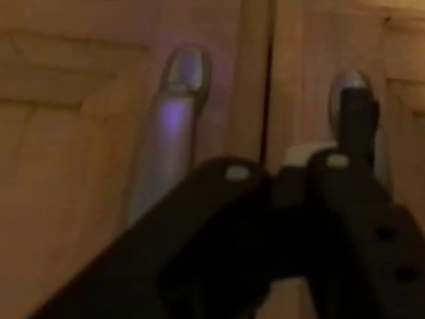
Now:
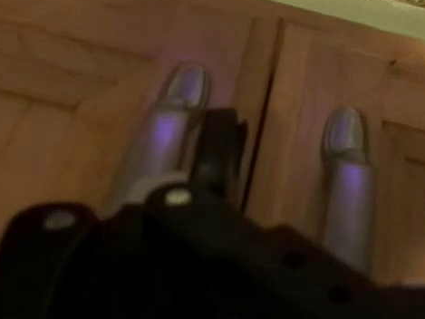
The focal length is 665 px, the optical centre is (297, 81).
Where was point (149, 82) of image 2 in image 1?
[148, 71]
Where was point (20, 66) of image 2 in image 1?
[16, 73]
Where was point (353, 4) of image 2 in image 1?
out of view
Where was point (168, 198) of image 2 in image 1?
on the gripper
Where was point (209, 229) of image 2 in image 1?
on the gripper
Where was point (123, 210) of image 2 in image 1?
on the gripper
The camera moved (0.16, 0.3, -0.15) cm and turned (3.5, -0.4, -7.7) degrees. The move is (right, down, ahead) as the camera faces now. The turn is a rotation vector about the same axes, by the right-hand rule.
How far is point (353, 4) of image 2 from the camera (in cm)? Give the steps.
Same point in image 1: out of view, so can't triangulate
Depth ≈ 74.8 cm
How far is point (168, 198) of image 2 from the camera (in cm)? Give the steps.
Same point in image 1: it moves with the camera, so can't triangulate
Depth ≈ 11.4 cm
